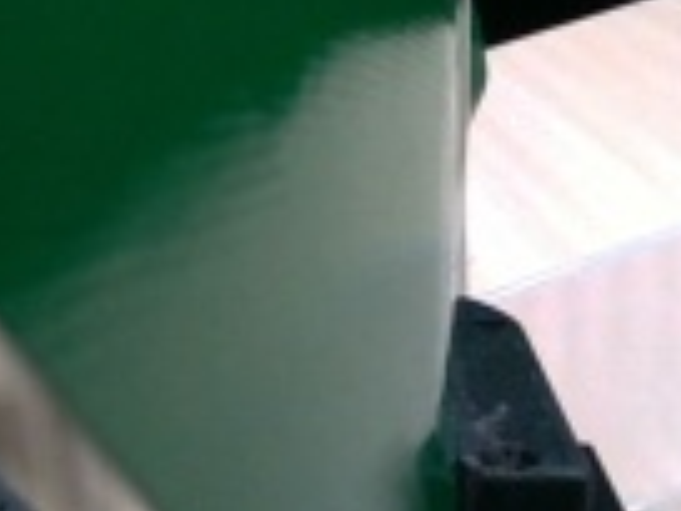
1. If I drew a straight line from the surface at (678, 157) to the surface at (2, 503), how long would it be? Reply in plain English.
Between the surface at (678, 157) and the surface at (2, 503), the distance is 327 millimetres.
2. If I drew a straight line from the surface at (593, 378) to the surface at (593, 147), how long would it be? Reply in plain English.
Between the surface at (593, 378) and the surface at (593, 147), the distance is 212 millimetres.
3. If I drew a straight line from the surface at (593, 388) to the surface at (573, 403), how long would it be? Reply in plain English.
Between the surface at (593, 388) and the surface at (573, 403), the distance is 7 millimetres.
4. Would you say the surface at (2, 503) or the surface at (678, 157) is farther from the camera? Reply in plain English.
Ranking the surface at (2, 503) and the surface at (678, 157) by depth, the farther comes out as the surface at (678, 157).
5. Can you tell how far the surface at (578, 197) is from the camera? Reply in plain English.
From the lens, the surface at (578, 197) is about 466 millimetres away.
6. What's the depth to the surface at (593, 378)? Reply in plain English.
The estimated depth of the surface at (593, 378) from the camera is 304 millimetres.
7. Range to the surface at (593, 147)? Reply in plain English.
The distance from the camera to the surface at (593, 147) is 495 millimetres.
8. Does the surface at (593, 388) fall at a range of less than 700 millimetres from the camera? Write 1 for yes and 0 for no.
1
